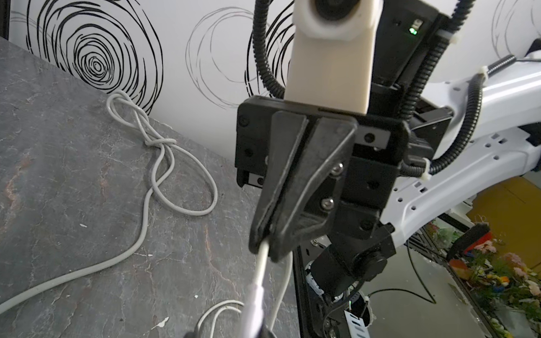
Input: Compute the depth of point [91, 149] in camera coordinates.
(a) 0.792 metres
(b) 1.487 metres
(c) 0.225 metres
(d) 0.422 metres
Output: d
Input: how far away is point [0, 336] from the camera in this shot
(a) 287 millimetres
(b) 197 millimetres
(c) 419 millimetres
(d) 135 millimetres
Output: b
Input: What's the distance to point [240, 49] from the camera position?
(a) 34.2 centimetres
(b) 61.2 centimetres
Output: b
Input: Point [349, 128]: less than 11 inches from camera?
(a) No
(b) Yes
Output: b
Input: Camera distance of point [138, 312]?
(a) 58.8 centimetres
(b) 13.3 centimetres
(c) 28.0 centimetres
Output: c
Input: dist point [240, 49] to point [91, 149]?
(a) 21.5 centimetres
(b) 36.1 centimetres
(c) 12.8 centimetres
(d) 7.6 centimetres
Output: b
